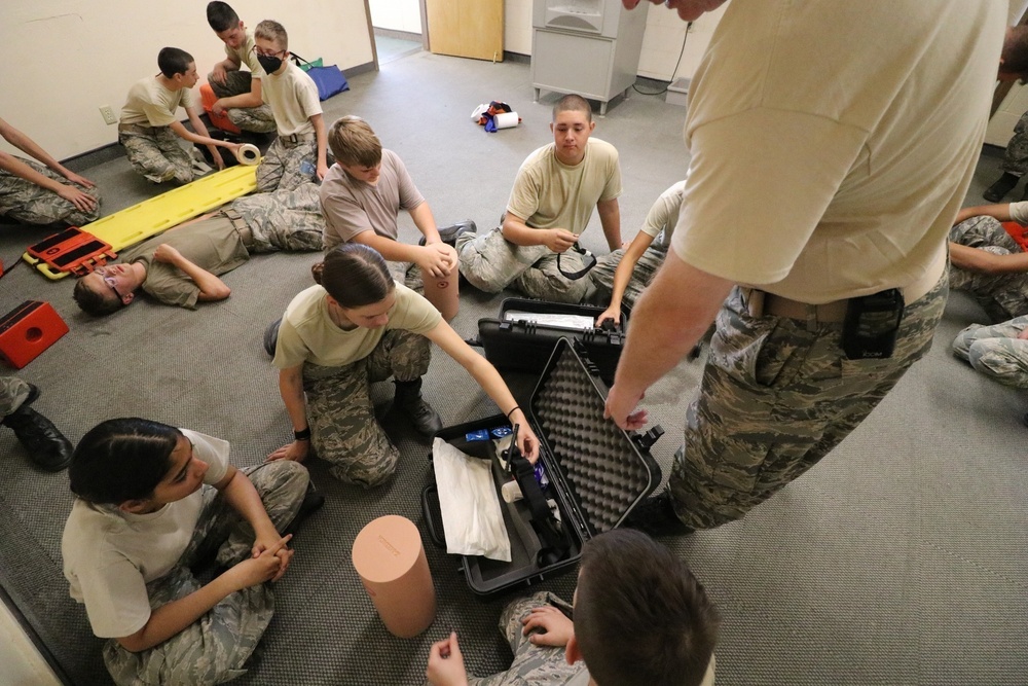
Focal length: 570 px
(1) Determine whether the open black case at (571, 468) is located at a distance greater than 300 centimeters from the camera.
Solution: No
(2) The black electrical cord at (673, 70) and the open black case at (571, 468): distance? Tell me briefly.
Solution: Estimated: 344 centimeters.
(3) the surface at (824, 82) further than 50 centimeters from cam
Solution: Yes
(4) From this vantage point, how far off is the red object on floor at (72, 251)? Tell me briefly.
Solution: 237 centimeters, roughly.
